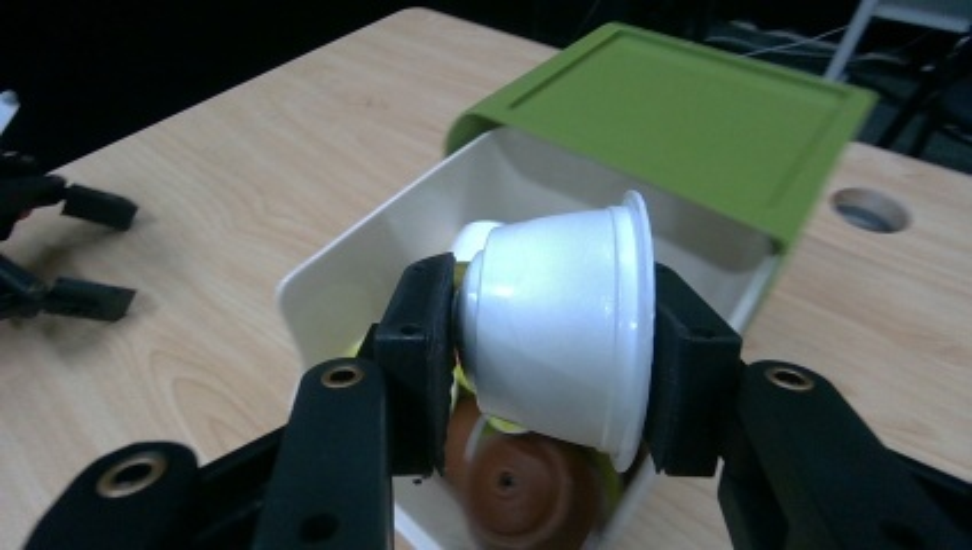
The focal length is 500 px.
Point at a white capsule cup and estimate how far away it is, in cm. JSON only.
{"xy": [562, 333], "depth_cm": 8.1}
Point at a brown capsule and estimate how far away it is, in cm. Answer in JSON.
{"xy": [512, 482], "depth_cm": 15.7}
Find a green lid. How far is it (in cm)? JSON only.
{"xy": [675, 113], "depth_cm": 22.1}
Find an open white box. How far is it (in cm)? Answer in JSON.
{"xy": [345, 269], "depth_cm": 19.9}
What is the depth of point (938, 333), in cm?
28.5
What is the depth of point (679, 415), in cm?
7.4
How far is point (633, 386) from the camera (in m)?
0.077
